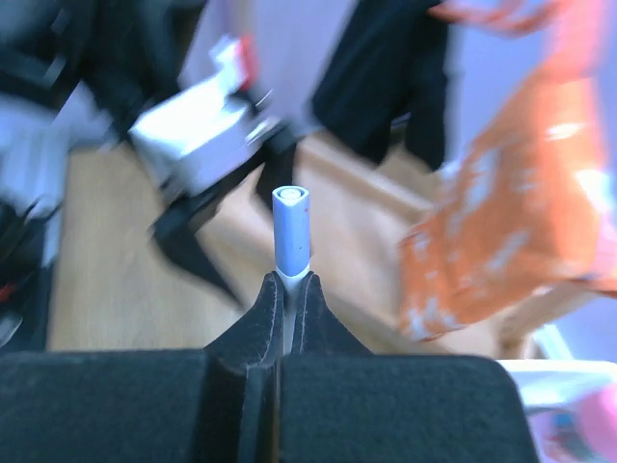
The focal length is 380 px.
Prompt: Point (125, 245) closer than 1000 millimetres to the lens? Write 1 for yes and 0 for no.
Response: 1

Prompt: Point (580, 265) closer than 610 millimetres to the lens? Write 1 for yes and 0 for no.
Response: 1

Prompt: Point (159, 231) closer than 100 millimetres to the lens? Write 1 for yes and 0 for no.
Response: 0

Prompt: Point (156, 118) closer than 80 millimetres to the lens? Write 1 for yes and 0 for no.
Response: 0

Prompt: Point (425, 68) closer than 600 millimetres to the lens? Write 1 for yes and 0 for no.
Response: 1

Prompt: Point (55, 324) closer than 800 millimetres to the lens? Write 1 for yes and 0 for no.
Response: 1

